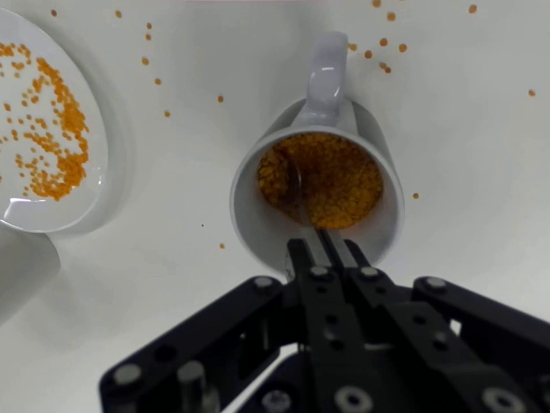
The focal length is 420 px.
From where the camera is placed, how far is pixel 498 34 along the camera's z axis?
0.253 meters

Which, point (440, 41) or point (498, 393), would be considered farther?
point (440, 41)

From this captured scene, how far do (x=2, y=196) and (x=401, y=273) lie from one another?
354 millimetres

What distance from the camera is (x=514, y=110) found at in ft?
0.883

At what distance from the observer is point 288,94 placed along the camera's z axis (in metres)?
0.286

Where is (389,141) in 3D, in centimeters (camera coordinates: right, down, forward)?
(7.7, -4.4, 28.9)

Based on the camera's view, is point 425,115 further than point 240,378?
Yes

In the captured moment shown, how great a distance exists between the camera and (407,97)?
27.5 centimetres

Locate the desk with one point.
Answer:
[157,189]

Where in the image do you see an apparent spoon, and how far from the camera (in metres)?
(297,189), 0.273 metres

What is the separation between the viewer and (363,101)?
0.920 feet

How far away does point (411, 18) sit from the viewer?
0.841 feet

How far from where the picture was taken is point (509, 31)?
0.252 meters

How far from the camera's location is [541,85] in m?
0.261

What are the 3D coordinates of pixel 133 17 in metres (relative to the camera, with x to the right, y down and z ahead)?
(-0.097, -0.129, 0.281)

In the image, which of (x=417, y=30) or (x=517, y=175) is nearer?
(x=417, y=30)

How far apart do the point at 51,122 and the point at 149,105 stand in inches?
3.43

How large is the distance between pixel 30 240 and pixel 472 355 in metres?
0.391

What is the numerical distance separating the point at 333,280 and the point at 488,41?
0.677 feet

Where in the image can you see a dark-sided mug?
(249, 218)
